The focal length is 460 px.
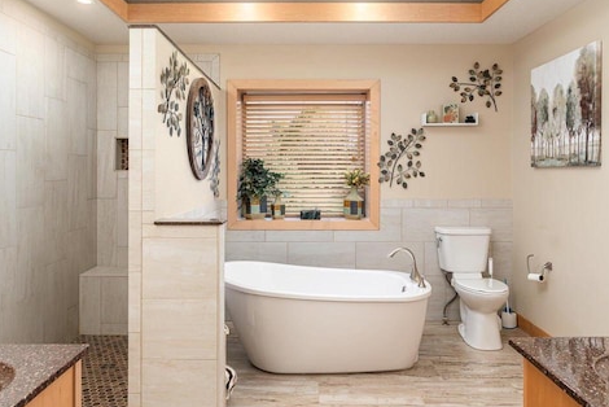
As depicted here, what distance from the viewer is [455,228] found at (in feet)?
13.0

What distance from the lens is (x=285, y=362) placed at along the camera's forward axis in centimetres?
303

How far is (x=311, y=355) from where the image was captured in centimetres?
301

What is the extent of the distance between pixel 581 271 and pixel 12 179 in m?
3.78

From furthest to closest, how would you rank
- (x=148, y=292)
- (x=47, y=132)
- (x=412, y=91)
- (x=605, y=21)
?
(x=412, y=91) > (x=47, y=132) > (x=605, y=21) > (x=148, y=292)

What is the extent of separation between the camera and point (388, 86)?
405cm

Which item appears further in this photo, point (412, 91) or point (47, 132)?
point (412, 91)

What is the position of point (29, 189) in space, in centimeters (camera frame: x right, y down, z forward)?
(-188, -10, 314)

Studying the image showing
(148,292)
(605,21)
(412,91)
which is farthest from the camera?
(412,91)

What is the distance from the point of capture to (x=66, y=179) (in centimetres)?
361

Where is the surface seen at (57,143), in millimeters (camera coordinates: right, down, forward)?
(-1857, -456, 3456)

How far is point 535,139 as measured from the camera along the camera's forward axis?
3.62 metres

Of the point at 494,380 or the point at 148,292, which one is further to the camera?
the point at 494,380

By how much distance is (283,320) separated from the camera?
2945mm

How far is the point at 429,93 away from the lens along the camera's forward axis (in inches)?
159

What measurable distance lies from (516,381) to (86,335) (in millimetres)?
3256

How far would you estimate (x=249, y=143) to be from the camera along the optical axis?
4378mm

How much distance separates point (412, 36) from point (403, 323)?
2.31 m

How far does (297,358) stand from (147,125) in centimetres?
174

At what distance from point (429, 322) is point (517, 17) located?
256cm

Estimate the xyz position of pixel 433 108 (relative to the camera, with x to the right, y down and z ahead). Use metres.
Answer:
(1.15, -0.85, 4.06)

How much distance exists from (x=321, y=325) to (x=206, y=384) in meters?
0.87

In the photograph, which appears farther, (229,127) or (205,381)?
(229,127)
